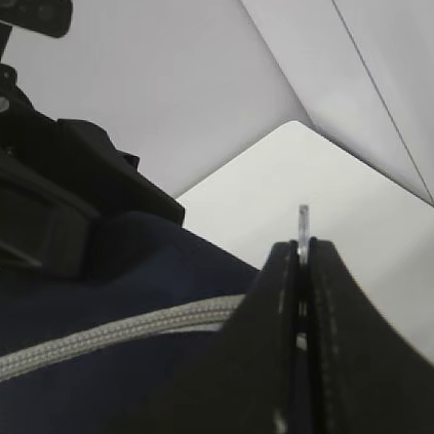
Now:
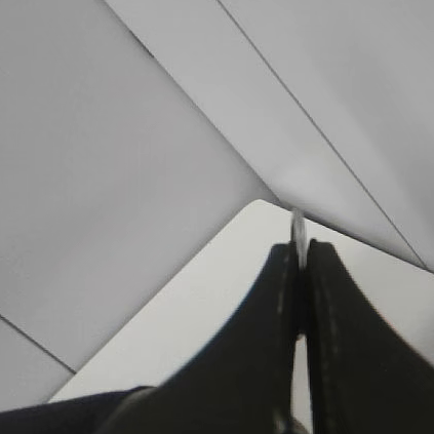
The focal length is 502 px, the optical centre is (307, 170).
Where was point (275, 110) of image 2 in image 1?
[330, 44]
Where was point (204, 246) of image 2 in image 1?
[240, 154]
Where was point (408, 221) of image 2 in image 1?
[427, 164]
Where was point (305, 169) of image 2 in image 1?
[346, 102]
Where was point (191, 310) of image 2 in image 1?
[222, 206]
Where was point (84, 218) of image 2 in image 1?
[139, 108]
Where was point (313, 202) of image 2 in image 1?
[347, 133]
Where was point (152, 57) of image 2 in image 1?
out of view
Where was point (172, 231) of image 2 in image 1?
[214, 135]
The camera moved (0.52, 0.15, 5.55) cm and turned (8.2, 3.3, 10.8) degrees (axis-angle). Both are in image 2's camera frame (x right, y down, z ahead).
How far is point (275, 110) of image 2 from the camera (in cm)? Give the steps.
In image 1: (330, 44)
Lens distortion: small
Without the rotation = (330, 44) rotated by (-8.2, -3.3, -10.8) degrees = (284, 118)
Disparity in x = 284 - 275 = 9 px, too small to triangulate
Depth ≈ 40.7 cm
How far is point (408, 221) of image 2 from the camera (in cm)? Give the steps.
In image 1: (427, 164)
Lens distortion: small
Without the rotation = (427, 164) rotated by (-8.2, -3.3, -10.8) degrees = (401, 216)
Disparity in x = 401 - 408 = -7 px, too small to triangulate
Depth ≈ 35.3 cm
